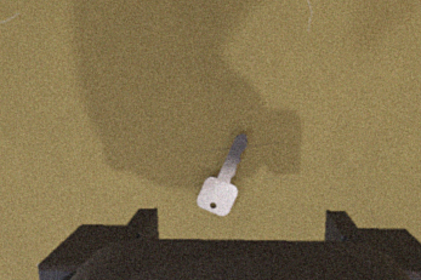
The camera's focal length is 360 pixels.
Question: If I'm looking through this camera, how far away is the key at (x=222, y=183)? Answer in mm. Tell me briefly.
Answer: Roughly 208 millimeters.

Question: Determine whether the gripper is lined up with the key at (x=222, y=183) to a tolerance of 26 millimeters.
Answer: yep

